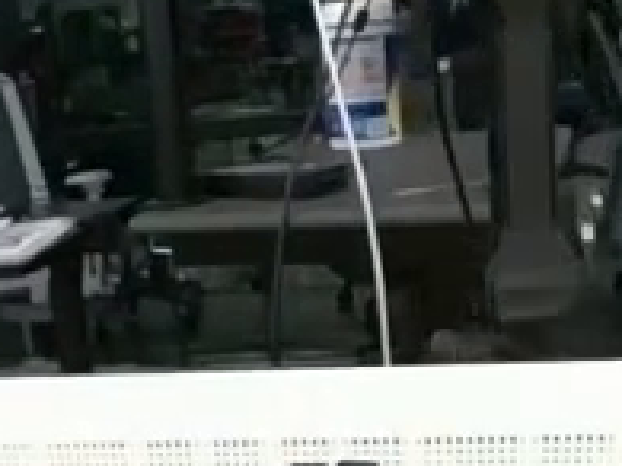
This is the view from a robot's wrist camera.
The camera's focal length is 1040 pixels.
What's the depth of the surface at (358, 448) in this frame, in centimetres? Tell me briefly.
Roughly 38.9 cm.

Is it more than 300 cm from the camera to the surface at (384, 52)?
No

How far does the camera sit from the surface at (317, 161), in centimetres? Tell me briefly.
About 129.7 cm from the camera.

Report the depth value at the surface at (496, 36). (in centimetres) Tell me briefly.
Estimated at 68.3 cm.

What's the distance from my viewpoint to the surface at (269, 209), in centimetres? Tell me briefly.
Depth: 117.2 cm.

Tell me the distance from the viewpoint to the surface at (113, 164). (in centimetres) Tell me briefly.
Depth: 347.9 cm.

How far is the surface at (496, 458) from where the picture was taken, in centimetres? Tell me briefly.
Roughly 38.4 cm from the viewpoint.

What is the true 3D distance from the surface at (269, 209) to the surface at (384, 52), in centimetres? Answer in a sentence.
My estimate is 41.0 cm.

